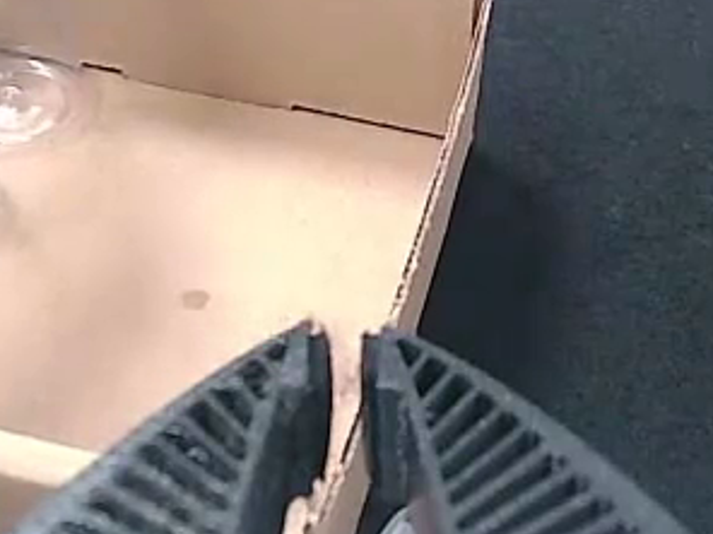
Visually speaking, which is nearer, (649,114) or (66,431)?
(66,431)

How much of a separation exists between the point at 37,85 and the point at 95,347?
0.267ft

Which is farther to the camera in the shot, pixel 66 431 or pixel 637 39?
pixel 637 39

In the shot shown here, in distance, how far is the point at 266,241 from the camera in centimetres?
26.7

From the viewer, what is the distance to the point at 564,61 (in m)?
0.310

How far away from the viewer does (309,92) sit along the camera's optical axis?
0.291 meters

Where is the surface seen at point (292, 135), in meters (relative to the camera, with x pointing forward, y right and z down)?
(0.290, -0.017, -0.035)

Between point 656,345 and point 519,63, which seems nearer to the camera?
point 656,345

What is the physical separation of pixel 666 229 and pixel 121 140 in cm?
14.2

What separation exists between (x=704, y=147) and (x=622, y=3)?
65 mm

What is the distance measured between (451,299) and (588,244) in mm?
39

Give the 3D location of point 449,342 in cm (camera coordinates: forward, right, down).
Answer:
(24.8, 2.1, 1.7)

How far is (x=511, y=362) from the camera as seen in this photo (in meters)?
0.244

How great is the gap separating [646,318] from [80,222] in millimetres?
138

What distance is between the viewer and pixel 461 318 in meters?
0.252

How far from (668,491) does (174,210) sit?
5.24 inches

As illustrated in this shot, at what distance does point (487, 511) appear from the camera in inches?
4.06

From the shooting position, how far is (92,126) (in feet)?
0.958

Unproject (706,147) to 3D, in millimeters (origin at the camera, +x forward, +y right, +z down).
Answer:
(288, 94, -32)

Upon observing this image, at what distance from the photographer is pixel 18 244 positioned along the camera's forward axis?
0.267m

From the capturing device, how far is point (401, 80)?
0.280m
